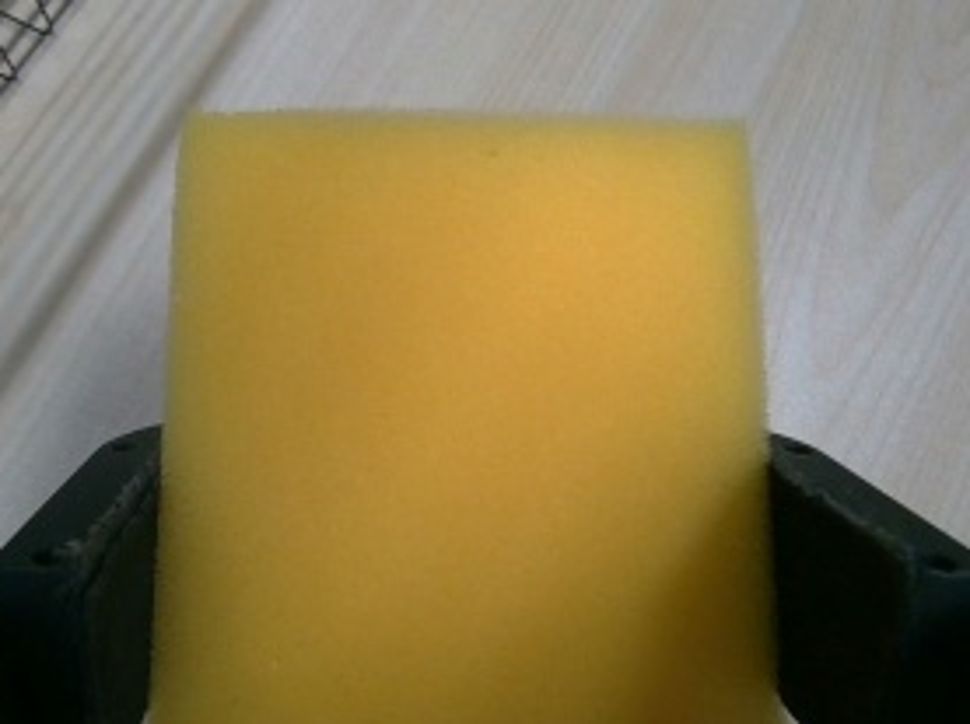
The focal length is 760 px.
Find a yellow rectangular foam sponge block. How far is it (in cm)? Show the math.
Location: (463, 473)
Opposite edges: (166, 475), (761, 475)
Span in the image = 761 − 166 = 595 px
Real span ≈ 6.3 cm
Distance = focal length × real span / span in the image = 760 × 6.3 / 595 = 8.0 cm
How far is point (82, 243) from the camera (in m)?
0.160
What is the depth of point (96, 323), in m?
0.157
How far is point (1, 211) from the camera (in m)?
0.160
